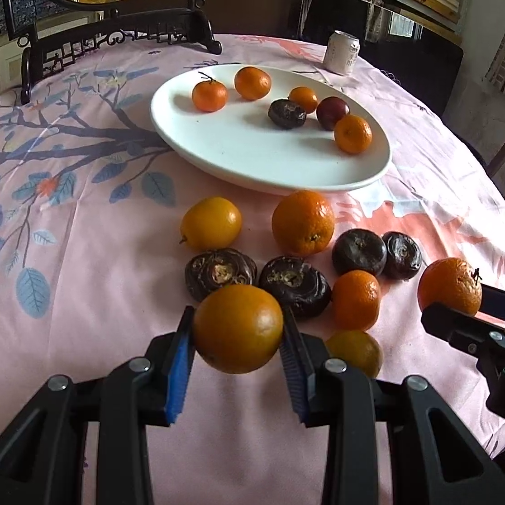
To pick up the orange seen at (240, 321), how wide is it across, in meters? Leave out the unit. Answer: 0.034
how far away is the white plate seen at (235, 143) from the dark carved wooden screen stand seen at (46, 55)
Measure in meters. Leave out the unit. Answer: 0.436
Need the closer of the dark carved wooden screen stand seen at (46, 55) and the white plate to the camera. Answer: white plate
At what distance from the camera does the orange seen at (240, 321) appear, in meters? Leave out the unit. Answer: 0.095
